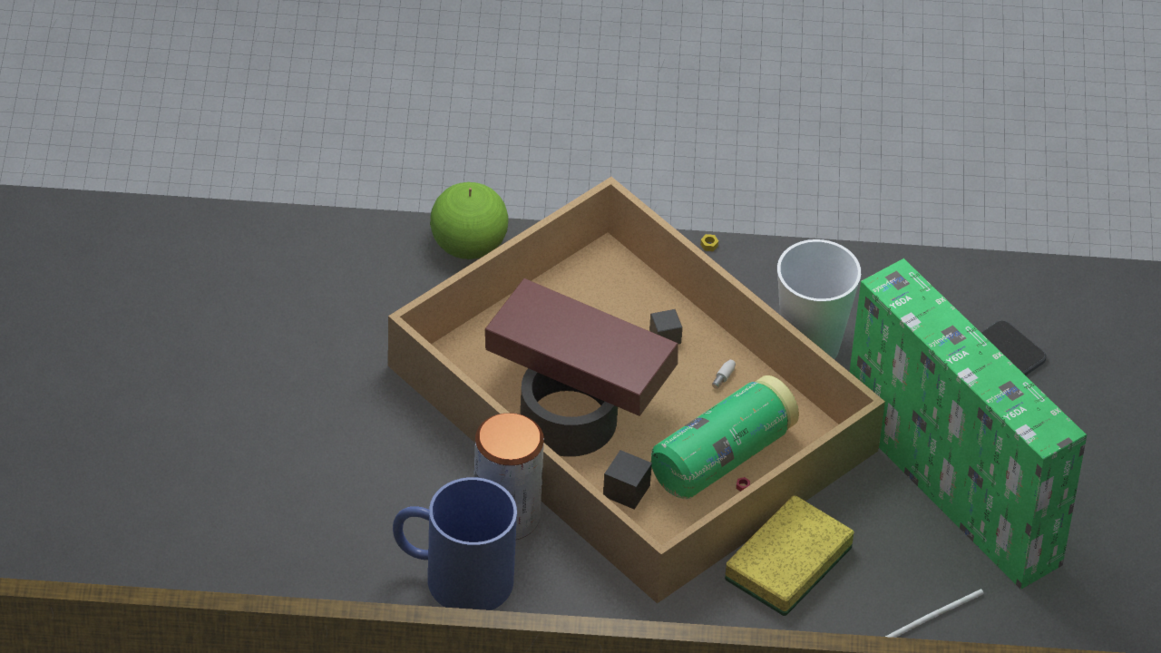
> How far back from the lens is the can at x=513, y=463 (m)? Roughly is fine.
4.4 meters.
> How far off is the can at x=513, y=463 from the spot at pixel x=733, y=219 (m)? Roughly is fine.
Roughly 1.4 meters.
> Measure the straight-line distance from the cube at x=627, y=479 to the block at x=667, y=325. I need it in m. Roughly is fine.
Approximately 0.2 meters.
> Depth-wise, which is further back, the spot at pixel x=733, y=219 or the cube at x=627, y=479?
The spot at pixel x=733, y=219 lies farther out.
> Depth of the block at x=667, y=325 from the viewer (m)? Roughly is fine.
4.6 meters.
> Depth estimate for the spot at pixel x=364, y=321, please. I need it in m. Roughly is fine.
It's roughly 4.7 meters from the lens.
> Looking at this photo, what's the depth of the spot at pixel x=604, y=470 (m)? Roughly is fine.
Around 4.5 meters.
